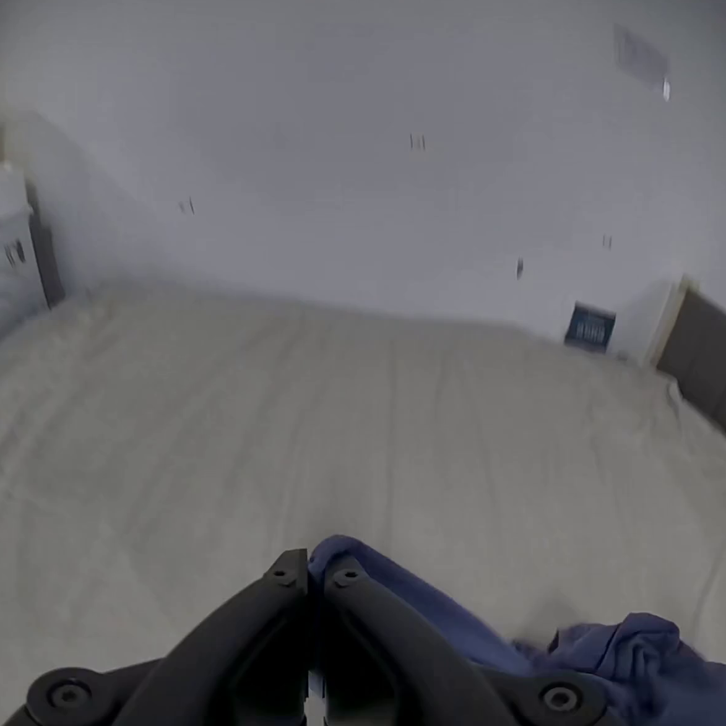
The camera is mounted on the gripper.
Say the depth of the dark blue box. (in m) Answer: 0.888 metres
